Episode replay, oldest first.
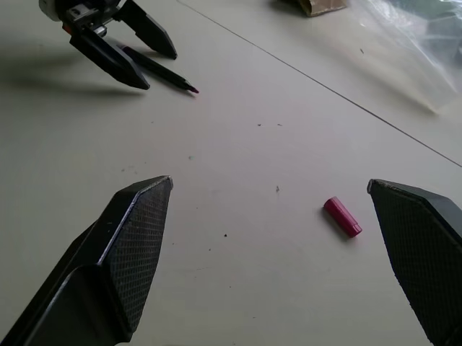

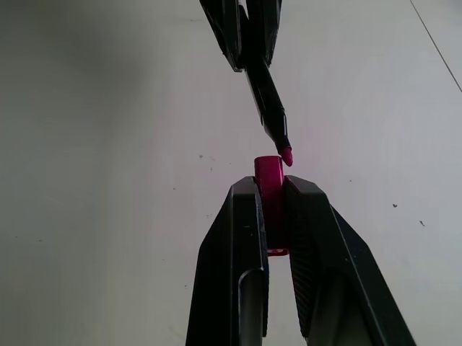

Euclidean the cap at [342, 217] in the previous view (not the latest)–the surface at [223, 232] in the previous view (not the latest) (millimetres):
90
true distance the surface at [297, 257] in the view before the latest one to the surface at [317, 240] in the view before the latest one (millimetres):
21
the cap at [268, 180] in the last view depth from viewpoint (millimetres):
94
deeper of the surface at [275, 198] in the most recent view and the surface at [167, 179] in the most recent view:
surface at [167, 179] in the most recent view
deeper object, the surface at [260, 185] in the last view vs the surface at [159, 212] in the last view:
surface at [159, 212] in the last view
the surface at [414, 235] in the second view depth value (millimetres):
175
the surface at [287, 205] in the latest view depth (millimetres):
88
